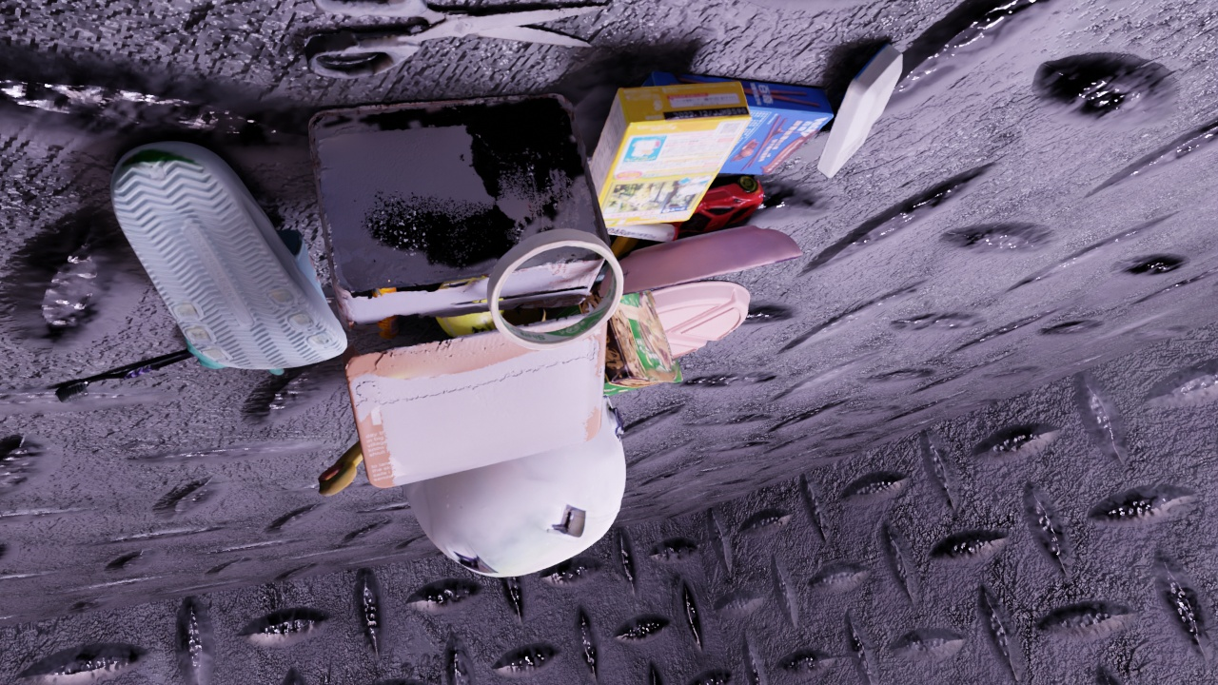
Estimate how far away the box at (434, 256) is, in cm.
59.3
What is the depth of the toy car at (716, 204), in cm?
77.3
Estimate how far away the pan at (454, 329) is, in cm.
78.6
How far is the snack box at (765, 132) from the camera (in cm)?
65.5
